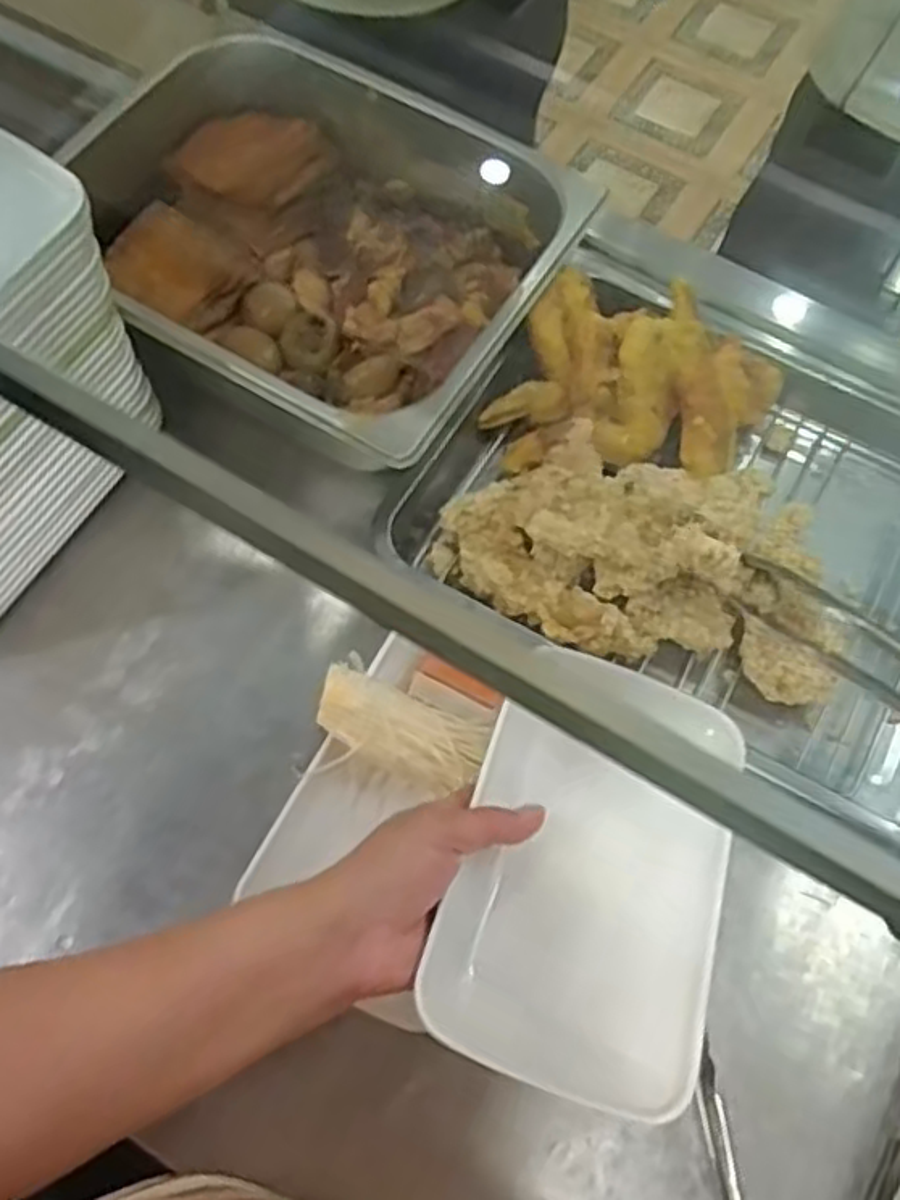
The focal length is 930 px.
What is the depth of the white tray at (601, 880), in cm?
45.1
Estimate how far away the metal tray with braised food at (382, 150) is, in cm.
63.2
